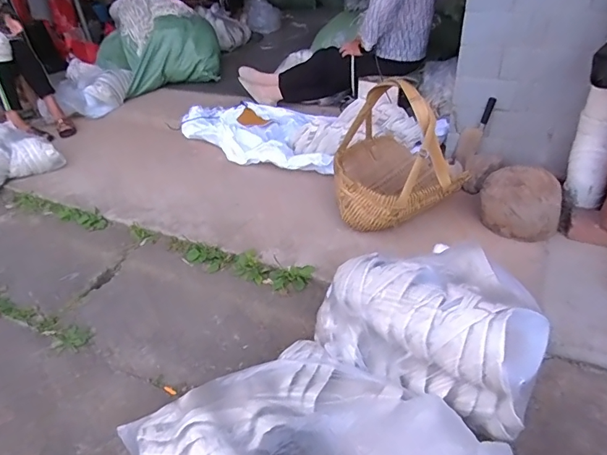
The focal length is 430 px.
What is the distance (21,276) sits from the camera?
143.8cm

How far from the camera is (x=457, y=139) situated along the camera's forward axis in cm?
170.7

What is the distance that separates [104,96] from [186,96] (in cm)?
46.1

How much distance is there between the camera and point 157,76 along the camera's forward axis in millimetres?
2664

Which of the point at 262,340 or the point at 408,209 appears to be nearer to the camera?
the point at 262,340

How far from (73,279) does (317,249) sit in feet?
2.697

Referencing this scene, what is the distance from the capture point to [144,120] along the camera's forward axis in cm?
243.4

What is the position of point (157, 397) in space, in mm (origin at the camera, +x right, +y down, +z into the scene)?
(-356, 416, 1040)

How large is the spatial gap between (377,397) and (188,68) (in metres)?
2.477

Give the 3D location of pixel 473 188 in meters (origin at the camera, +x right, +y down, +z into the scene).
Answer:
(0.626, -0.145, 1.570)

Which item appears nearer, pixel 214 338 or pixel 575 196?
pixel 214 338

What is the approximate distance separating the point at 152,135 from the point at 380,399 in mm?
1945

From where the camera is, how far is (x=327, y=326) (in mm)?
1020

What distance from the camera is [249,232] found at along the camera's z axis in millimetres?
1490

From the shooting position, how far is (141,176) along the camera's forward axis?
1.922 meters

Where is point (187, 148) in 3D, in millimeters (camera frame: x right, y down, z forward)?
(-579, -397, 2124)

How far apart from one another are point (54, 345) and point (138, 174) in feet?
3.113

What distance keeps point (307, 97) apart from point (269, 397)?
190.7cm

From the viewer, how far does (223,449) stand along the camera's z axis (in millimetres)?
726

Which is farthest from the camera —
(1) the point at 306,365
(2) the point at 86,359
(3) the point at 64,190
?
(3) the point at 64,190

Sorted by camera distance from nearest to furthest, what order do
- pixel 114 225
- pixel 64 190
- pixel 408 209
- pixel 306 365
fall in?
pixel 306 365, pixel 408 209, pixel 114 225, pixel 64 190

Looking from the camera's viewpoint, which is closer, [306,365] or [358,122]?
[306,365]

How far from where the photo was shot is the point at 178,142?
2.178 metres
